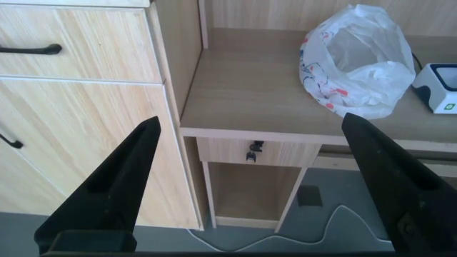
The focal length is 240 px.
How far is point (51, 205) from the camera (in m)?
0.863
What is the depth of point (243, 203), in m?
0.966
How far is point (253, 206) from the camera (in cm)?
96.0
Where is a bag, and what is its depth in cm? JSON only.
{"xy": [358, 74], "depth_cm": 43.2}
